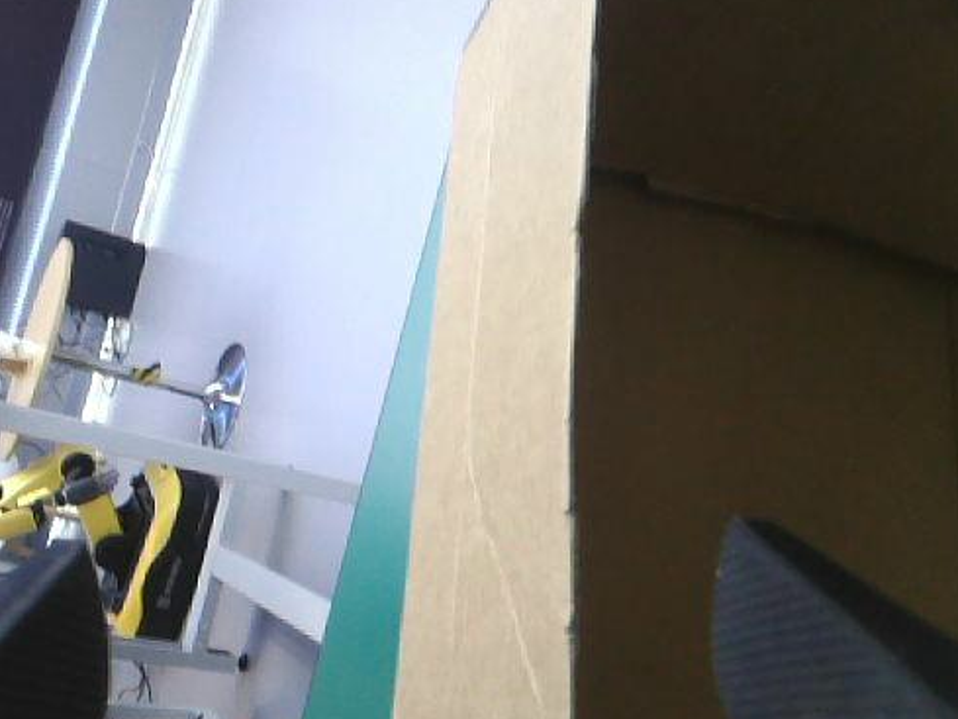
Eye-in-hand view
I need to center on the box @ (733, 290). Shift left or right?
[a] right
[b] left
a

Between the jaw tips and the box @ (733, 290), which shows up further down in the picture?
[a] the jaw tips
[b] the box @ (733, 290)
a

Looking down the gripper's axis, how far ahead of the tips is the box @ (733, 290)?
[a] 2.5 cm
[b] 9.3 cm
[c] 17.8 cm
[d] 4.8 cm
c

